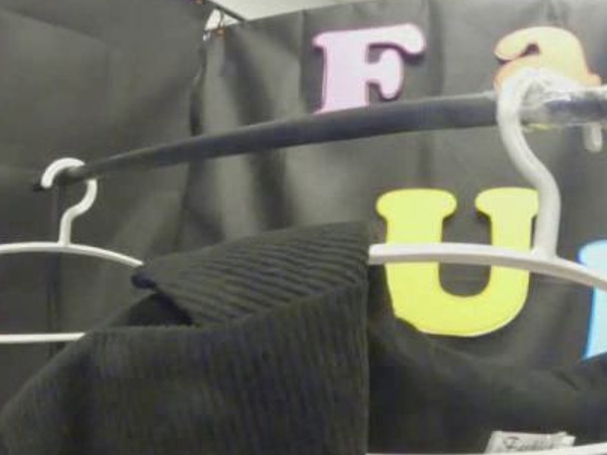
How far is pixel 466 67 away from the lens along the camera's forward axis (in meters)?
1.053

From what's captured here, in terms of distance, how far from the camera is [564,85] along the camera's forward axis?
19.6 centimetres

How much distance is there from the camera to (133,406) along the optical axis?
12.2cm

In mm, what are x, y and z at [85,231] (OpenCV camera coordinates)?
(-480, 3, 984)

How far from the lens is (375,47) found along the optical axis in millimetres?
1156

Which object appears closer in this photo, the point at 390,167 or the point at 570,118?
the point at 570,118

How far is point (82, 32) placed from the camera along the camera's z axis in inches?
40.85

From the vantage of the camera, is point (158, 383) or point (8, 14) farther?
point (8, 14)

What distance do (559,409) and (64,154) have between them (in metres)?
1.051

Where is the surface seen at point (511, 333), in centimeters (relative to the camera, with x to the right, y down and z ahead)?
(40.7, 22.3, 85.0)

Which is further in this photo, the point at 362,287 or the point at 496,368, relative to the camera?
the point at 496,368

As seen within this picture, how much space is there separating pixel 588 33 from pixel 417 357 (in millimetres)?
1163

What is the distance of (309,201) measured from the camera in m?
1.094

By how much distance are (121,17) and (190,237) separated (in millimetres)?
726

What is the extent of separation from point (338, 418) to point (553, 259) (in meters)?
0.127

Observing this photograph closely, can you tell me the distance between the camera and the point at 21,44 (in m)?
0.896

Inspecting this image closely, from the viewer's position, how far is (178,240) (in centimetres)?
120.6
